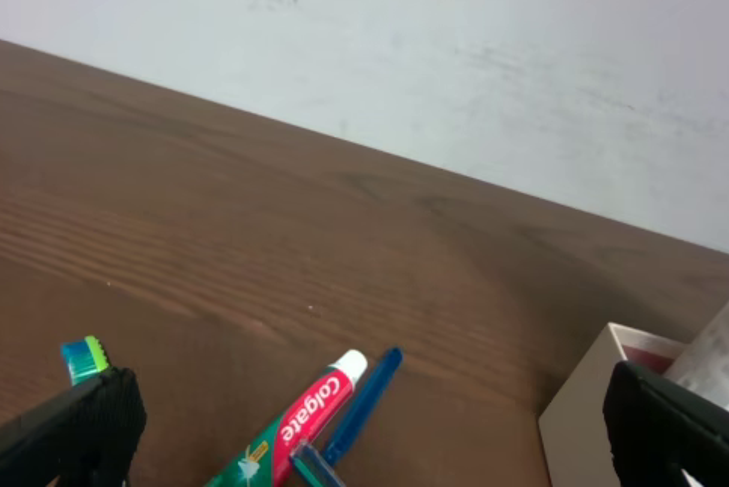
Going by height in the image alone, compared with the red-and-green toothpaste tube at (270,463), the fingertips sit higher.
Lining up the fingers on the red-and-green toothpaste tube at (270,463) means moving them 0.044 m left and 0.138 m down.
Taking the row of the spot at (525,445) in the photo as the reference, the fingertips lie above it.
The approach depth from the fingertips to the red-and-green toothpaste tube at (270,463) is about 0.088 m.
